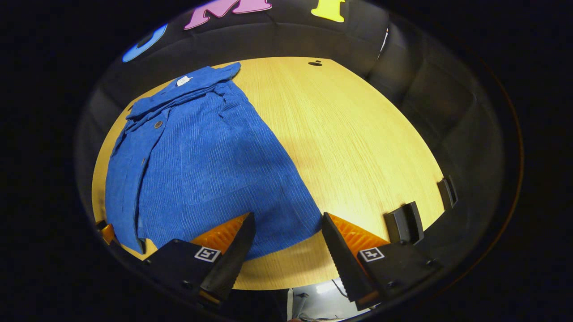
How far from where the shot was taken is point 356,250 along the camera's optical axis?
7.6 cm

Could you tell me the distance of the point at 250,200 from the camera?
5.95 inches

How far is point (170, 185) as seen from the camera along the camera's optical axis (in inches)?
5.84

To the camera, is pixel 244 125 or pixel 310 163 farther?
pixel 244 125

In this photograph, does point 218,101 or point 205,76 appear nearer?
point 218,101

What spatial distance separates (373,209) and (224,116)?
0.918ft

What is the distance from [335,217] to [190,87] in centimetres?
46.9

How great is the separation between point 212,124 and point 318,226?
233mm

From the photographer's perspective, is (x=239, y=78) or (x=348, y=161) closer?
(x=348, y=161)

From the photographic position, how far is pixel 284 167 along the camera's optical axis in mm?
173

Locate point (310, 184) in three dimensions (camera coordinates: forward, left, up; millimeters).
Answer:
(170, -28, -28)

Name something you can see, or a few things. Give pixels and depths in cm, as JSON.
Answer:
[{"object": "table", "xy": [357, 143], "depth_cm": 20.9}, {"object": "jacket", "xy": [201, 161], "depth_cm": 17.6}]

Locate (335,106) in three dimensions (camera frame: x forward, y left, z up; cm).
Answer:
(25.8, -9.9, 13.5)

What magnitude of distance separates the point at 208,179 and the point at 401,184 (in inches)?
11.16

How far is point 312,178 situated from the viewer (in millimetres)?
174

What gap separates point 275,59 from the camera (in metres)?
0.45

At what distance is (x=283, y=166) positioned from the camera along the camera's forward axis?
17.4 centimetres

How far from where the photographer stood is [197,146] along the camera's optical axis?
187mm
